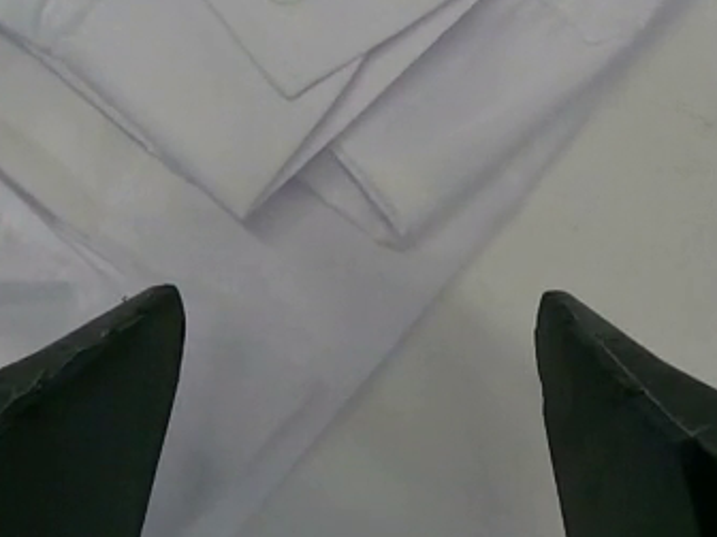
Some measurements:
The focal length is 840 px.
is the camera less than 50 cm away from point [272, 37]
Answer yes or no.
yes
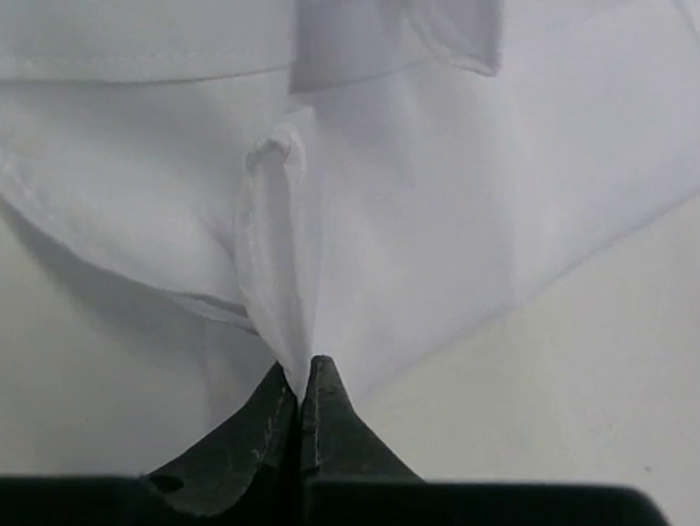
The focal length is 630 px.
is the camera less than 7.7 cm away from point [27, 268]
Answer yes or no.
no
